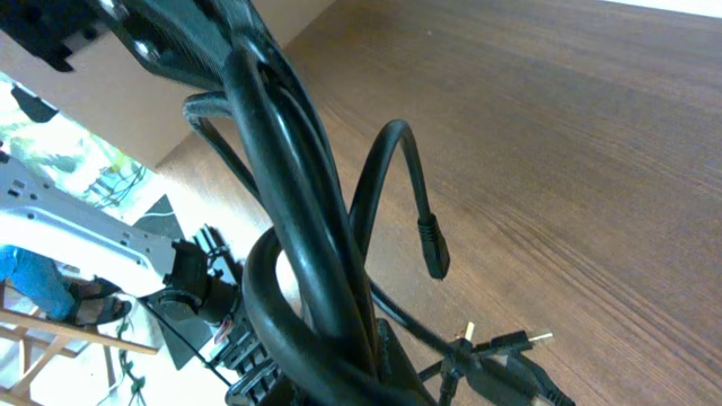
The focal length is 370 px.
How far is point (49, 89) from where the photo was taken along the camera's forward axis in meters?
0.746

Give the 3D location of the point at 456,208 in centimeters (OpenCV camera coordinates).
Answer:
(13.7, 0.8, 50.9)

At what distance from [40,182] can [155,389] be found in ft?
5.348

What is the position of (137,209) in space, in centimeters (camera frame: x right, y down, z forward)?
(-130.3, 4.0, 214.8)

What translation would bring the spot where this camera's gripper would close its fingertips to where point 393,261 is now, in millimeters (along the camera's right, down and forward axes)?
(49, 47, 416)

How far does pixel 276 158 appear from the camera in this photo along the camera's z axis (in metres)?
0.069

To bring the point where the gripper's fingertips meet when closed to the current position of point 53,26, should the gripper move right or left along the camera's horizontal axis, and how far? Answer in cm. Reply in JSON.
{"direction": "left", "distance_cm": 11.4}

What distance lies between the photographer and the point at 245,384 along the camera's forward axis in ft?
1.548

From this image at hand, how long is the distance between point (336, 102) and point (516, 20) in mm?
361

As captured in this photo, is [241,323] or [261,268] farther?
[241,323]

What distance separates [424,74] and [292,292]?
0.451 meters

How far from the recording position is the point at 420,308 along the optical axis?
0.461 metres

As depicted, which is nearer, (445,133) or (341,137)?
(445,133)

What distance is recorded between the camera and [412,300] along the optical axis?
47.1 centimetres

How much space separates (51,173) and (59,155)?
12.3 cm

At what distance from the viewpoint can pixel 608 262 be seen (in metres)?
0.396

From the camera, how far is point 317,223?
2.79 inches

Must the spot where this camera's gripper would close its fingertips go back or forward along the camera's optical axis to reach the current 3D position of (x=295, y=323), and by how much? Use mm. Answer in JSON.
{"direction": "back", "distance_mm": 27}

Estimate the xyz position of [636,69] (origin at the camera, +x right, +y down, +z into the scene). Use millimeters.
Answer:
(383, -183, 498)

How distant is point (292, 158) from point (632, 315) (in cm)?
42.9

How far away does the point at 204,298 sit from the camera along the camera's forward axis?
1.625 feet

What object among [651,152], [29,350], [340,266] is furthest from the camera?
[29,350]

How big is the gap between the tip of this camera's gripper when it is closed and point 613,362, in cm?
37.7

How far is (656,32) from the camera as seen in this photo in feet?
1.692

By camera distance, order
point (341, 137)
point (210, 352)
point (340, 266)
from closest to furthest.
1. point (340, 266)
2. point (210, 352)
3. point (341, 137)

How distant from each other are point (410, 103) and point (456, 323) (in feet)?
1.284
